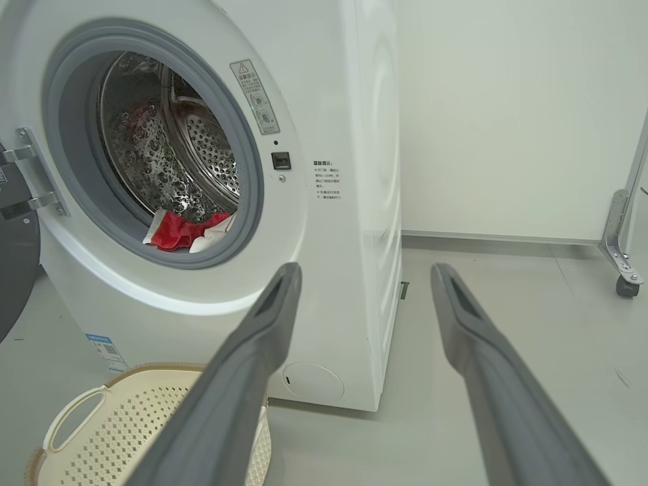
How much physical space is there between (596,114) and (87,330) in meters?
1.20

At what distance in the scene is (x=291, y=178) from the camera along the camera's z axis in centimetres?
41.3

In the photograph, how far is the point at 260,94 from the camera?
37.9 cm

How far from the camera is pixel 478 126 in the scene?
0.84m

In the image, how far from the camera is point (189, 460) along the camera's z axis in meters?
0.06

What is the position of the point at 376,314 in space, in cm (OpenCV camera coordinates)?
(8.1, 10.9, 51.3)

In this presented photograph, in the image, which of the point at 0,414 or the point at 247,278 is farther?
the point at 0,414

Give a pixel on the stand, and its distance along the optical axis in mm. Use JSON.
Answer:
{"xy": [622, 271], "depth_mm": 776}

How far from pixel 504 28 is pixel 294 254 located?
72.1 centimetres

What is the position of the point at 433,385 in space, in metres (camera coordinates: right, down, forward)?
(0.212, 0.280, 0.625)

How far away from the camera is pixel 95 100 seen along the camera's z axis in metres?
0.53

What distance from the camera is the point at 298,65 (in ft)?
1.11

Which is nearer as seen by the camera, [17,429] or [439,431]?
[439,431]

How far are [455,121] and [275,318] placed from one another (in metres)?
0.90

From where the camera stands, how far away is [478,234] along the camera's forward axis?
37.97 inches

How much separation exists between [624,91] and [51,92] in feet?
3.52

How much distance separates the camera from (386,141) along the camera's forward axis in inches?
22.62

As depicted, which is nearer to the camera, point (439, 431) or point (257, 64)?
point (257, 64)
